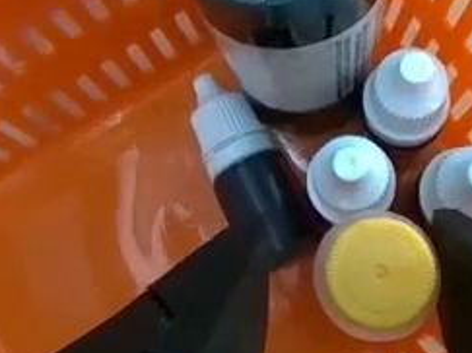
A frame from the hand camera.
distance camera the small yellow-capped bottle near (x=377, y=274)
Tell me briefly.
The small yellow-capped bottle near (x=377, y=274) lies at roughly 9 centimetres from the camera.
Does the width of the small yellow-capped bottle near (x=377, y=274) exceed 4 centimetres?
no
